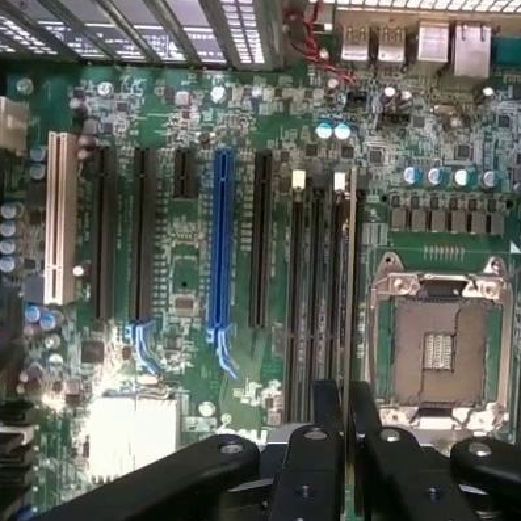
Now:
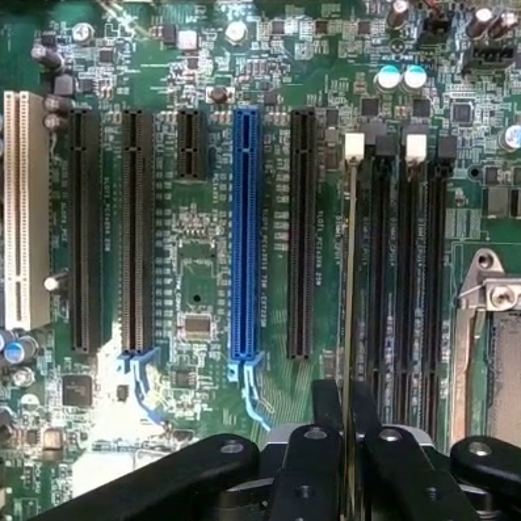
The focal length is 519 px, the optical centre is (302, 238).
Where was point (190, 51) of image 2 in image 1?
[184, 106]
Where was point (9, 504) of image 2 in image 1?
[37, 437]
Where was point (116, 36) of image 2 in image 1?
[129, 92]
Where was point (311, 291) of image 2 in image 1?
[267, 280]
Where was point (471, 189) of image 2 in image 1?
[381, 210]
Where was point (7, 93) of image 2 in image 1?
[51, 133]
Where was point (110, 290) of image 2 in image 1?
[120, 277]
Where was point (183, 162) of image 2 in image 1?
[178, 186]
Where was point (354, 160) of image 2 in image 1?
[299, 189]
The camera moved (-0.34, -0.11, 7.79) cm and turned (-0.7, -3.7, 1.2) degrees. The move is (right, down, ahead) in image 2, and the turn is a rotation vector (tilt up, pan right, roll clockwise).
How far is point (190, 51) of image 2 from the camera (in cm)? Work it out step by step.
Same point in image 1: (184, 106)
Lens distortion: small
Corrected for the turn = (184, 106) rotated by (0.7, 3.7, -1.2) degrees = (216, 103)
Shift in y = 103 - 51 = 52 px
Pixels from centre = 103 - 238 = -135 px
Depth = (focal length * move down - pixels from centre * move ahead) / shift = (519 * (-0.11) - (-135) * 7.79) / 52 = (-57.09 - (-1051.65)) / 52 = 994.56 / 52 = 19.1 cm
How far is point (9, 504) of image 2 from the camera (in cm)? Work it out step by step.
Same point in image 1: (37, 437)
Lens distortion: small
Corrected for the turn = (37, 437) rotated by (0.7, 3.7, -1.2) degrees = (83, 429)
Shift in y = 429 - 504 = -75 px
Pixels from centre = 429 - 238 = 191 px
Depth = (focal length * move down - pixels from centre * move ahead) / shift = (519 * (-0.11) - 191 * 7.79) / (-75) = (-57.09 - 1487.89) / (-75) = -1544.98 / (-75) = 20.6 cm
